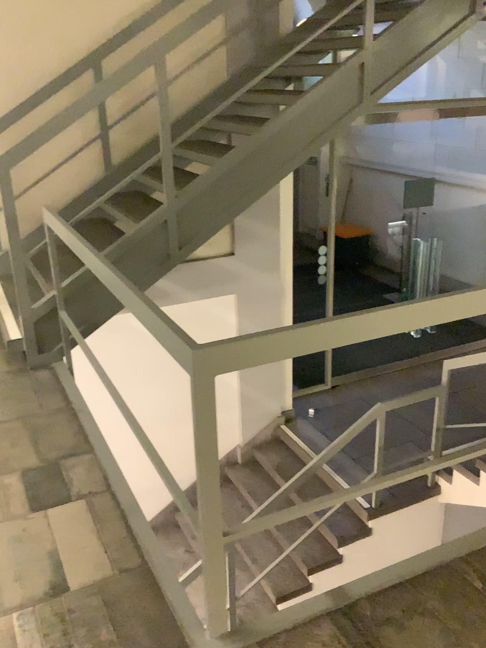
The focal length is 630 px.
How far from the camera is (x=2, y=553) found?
7.01ft

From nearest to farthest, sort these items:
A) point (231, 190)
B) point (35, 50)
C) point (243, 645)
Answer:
point (243, 645) → point (231, 190) → point (35, 50)

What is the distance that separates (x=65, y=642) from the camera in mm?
1804

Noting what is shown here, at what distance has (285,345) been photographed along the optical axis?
1601 mm

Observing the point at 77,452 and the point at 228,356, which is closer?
the point at 228,356

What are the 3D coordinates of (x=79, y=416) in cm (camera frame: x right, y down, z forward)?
(-78, 44, 305)

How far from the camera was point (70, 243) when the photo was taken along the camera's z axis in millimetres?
2531

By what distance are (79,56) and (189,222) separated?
1.79m

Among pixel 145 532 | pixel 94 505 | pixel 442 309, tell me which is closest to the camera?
pixel 442 309

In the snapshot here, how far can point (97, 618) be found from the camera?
1879 mm

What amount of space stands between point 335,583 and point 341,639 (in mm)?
235

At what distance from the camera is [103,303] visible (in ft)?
12.0

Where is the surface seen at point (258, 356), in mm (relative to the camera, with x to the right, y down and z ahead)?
(38, 80, 1547)

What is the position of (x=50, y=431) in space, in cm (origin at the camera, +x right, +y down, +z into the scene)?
(-88, 49, 291)

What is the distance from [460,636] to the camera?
179 centimetres

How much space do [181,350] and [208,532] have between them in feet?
1.64

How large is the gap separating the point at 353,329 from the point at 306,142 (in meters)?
2.38

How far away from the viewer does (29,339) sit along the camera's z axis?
3.57m

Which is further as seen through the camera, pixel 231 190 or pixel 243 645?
pixel 231 190

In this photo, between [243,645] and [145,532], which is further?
[145,532]

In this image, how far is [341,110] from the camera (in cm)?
384

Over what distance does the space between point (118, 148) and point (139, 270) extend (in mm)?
1762

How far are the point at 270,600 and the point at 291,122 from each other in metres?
2.74
